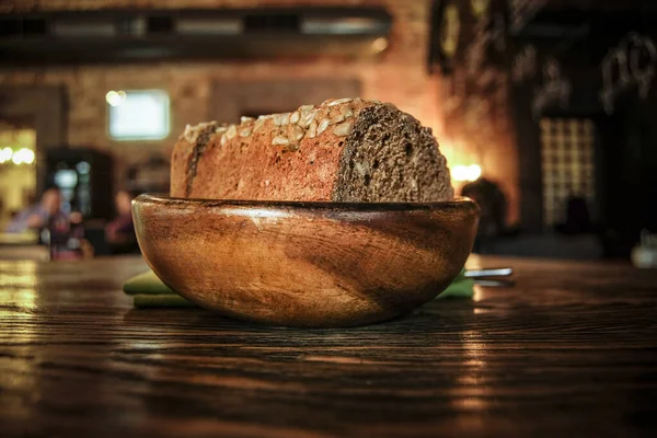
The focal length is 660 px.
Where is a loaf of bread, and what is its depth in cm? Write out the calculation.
Position in the image: (313, 156)
Endpoints: (173, 160), (442, 156)
Size in pixels = √((442 − 173)² + (160 − 156)²) = 269 px
Real size ≈ 15.0 cm
Distance from the camera = focal length × real size ÷ size in pixels = 660 × 15.0 ÷ 269 = 36.8 cm
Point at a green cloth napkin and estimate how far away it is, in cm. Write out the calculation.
Position in the image: (169, 298)
Endpoints: (126, 291), (471, 288)
Size in pixels = √((471 − 126)² + (291 − 288)²) = 345 px
Real size ≈ 22.4 cm
Distance from the camera = focal length × real size ÷ size in pixels = 660 × 22.4 ÷ 345 = 42.9 cm
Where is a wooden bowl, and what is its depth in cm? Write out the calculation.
Position in the image: (307, 256)
Endpoints: (142, 253), (464, 260)
Size in pixels = √((464 − 142)² + (260 − 253)²) = 322 px
Real size ≈ 15.4 cm
Distance from the camera = focal length × real size ÷ size in pixels = 660 × 15.4 ÷ 322 = 31.6 cm
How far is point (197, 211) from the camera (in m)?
0.315
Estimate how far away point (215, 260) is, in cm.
31.6
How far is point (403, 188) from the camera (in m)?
0.369
